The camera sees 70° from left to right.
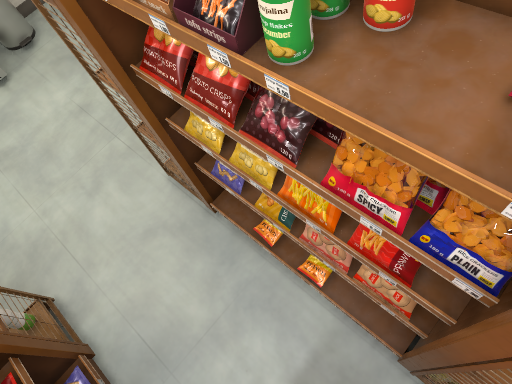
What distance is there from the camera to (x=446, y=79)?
450mm

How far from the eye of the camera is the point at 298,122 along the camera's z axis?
701 mm

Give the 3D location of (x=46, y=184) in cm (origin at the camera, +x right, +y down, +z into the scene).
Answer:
(-116.7, -4.2, 202.5)

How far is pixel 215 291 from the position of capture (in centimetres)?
155.8

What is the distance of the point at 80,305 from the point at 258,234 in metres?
0.884

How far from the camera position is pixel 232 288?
5.082 ft

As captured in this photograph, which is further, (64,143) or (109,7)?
(64,143)

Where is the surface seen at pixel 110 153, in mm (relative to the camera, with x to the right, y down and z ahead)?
(-815, -216, 2037)

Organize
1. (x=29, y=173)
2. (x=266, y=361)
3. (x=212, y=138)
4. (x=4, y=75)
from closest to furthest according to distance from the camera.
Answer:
(x=212, y=138) < (x=266, y=361) < (x=29, y=173) < (x=4, y=75)

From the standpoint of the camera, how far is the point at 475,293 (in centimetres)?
56.9

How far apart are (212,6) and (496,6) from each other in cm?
39.0

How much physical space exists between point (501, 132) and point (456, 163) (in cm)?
6.4

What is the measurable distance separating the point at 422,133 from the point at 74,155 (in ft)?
6.807

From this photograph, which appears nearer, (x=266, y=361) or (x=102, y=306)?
(x=266, y=361)

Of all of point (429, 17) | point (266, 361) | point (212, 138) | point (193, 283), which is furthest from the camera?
point (193, 283)

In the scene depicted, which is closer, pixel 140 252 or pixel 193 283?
pixel 193 283

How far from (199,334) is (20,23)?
8.391 ft

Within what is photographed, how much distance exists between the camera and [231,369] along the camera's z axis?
140.5cm

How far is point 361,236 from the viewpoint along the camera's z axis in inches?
31.98

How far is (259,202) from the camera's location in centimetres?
124.9

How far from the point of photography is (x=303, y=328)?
1421mm

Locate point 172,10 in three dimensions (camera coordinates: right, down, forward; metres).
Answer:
(-0.134, -0.292, 0.585)

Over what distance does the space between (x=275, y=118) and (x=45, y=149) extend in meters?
1.920
